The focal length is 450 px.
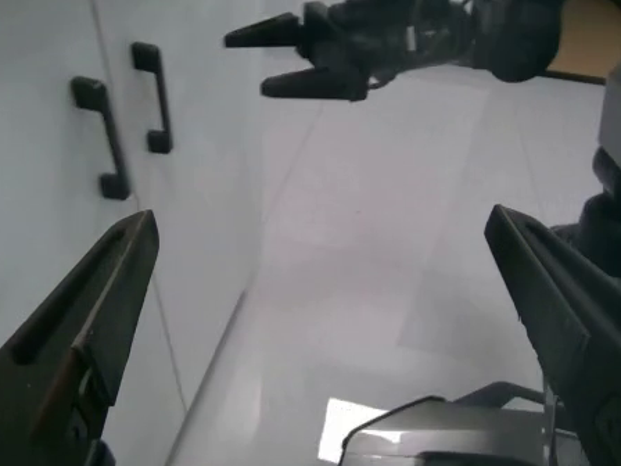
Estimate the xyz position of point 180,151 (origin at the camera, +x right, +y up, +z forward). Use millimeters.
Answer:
(-147, 92, 510)

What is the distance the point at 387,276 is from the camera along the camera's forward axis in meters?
1.097

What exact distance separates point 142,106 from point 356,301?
723 millimetres

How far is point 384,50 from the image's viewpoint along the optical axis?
0.409m

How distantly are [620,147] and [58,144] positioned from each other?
517 millimetres

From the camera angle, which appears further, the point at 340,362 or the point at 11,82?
the point at 340,362

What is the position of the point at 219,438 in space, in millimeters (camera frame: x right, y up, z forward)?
(-160, -363, 780)

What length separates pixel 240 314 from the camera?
0.966 meters

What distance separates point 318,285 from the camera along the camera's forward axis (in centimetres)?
104.6

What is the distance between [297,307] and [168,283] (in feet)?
1.573

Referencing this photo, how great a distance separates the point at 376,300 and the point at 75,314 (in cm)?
97.9

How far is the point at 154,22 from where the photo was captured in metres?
0.398

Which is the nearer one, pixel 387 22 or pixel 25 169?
pixel 25 169

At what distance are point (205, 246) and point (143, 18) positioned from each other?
340 millimetres

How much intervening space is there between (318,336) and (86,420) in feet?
2.928

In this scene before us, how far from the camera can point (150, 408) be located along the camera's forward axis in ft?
1.860

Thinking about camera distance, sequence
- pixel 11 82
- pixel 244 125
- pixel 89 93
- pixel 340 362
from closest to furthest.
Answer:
pixel 11 82, pixel 89 93, pixel 244 125, pixel 340 362

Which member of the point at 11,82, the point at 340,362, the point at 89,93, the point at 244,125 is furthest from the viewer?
the point at 340,362

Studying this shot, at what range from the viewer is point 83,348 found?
0.081 metres

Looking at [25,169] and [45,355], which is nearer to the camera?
[45,355]

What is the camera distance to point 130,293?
106mm

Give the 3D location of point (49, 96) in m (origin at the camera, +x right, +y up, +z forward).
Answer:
(-0.170, 0.089, 0.288)

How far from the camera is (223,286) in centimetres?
78.9
